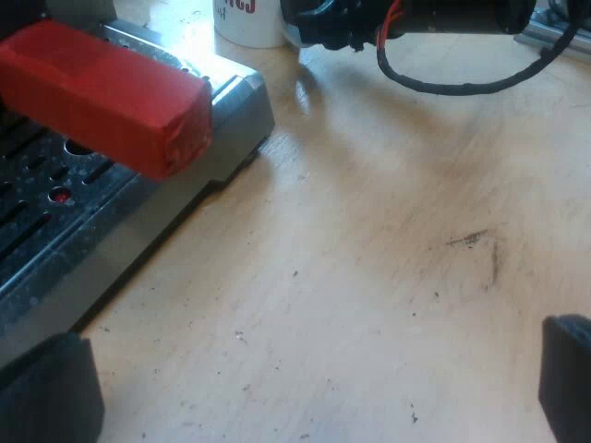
(1) Could you check which is nearer to the camera, point (560, 174) or point (195, 247)?
Solution: point (195, 247)
(2) Estimate the distance between the camera and the espresso machine at (235, 120). (in cm)
Solution: 35.5
(3) Give an estimate of the distance between the espresso machine at (235, 120) and point (556, 92). (in cm)
Solution: 29.6
